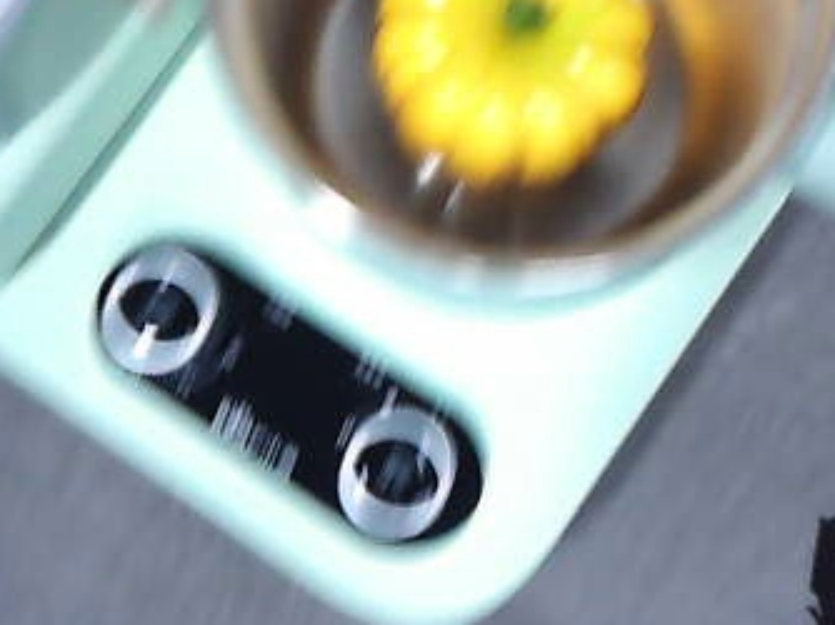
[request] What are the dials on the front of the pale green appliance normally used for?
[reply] They are normally turned to adjust the appliance's settings.
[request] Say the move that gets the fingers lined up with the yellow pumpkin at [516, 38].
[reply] right 3.2 cm, then up 2.5 cm
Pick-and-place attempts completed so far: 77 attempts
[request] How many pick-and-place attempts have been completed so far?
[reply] 77 attempts
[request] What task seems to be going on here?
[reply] Putting a yellow vegetable-like item into a pot, or taking it out
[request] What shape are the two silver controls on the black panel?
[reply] They are round, like rings.
